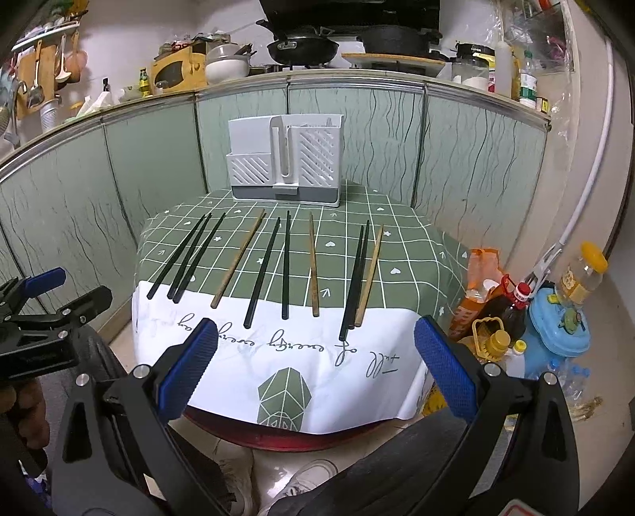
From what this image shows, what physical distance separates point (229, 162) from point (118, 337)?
83.4 cm

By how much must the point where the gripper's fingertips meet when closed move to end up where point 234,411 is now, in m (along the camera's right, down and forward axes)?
(-0.072, 0.102, 0.044)

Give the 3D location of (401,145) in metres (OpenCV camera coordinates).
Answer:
(0.270, -0.339, 0.680)

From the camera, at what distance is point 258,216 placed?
0.460 metres

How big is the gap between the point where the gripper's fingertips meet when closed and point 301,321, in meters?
0.147

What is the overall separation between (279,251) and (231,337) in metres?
0.160

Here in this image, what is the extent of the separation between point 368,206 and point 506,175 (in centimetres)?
52.7

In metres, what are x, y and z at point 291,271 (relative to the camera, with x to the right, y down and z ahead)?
(-0.032, 0.024, 0.336)

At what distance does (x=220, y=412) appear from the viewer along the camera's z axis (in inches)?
6.73

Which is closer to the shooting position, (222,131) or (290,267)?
(290,267)

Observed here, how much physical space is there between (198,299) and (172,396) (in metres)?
0.253

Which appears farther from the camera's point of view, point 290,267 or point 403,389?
point 290,267

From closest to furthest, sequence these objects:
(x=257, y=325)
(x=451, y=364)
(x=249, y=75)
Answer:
(x=451, y=364)
(x=257, y=325)
(x=249, y=75)

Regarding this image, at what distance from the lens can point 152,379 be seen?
0.061 meters

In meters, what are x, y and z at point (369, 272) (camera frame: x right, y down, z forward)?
(0.075, 0.026, 0.330)

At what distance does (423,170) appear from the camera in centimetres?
68.5

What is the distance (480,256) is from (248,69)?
3.698 ft

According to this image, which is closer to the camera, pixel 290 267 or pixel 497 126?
pixel 290 267

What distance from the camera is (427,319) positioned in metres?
0.103

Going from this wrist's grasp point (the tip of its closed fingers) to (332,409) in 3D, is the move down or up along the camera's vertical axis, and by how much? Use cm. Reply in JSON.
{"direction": "down", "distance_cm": 10.8}

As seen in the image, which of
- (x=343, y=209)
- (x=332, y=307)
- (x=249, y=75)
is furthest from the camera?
(x=249, y=75)

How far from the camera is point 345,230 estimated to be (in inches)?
16.61

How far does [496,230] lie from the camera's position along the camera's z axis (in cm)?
68.5

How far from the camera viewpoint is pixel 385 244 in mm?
391

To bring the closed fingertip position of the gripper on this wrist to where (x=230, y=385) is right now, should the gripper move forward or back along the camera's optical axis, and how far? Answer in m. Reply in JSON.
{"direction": "forward", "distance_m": 0.065}

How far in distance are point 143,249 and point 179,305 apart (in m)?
0.194

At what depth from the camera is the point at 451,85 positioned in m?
0.504
